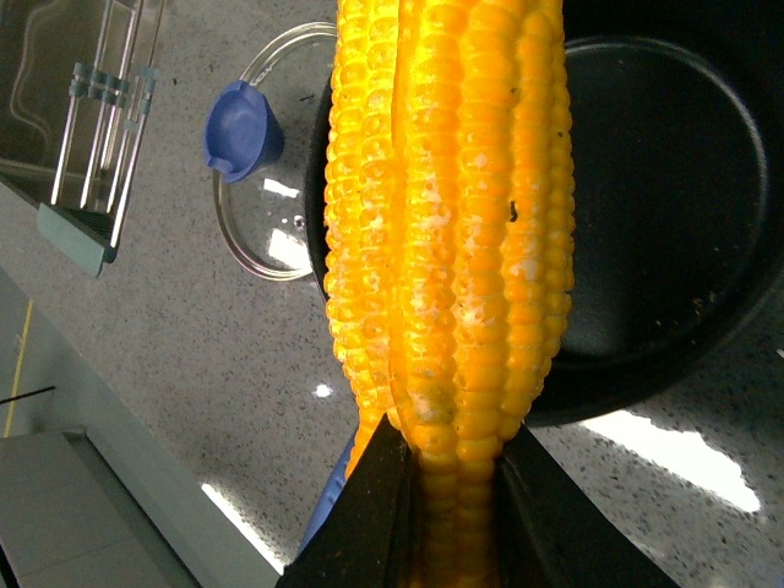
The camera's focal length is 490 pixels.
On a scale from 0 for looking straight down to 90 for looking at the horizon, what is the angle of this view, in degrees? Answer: 36°
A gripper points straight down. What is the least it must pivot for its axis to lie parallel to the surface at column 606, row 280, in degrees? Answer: 88°
